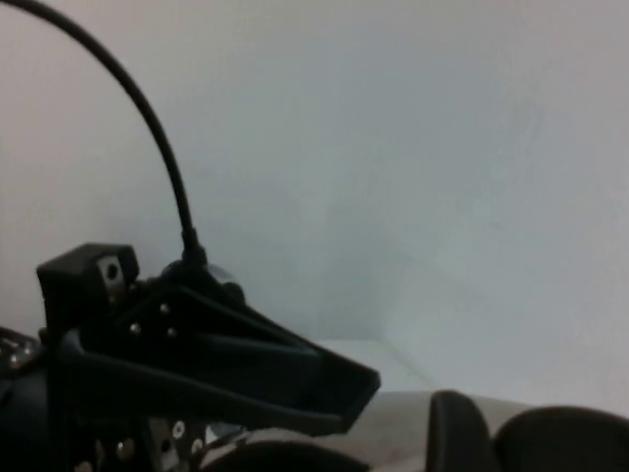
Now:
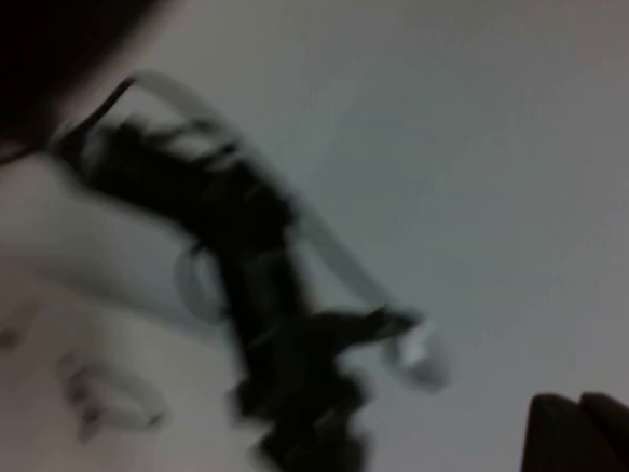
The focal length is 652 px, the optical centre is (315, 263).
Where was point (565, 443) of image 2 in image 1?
on the gripper
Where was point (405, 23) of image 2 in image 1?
out of view
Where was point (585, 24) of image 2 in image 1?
out of view
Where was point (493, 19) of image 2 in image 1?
out of view
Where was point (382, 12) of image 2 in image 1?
out of view
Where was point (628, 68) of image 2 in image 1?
out of view
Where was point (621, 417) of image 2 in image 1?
on the gripper
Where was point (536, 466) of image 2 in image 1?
on the gripper
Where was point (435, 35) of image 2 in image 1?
out of view
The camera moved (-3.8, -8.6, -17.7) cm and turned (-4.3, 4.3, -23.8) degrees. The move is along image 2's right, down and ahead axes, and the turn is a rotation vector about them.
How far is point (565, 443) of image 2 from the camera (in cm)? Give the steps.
In image 1: it moves with the camera, so can't triangulate
Estimated depth ~ 9.7 cm
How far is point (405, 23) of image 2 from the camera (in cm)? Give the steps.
In image 1: out of view, so can't triangulate
Estimated depth ~ 72.0 cm
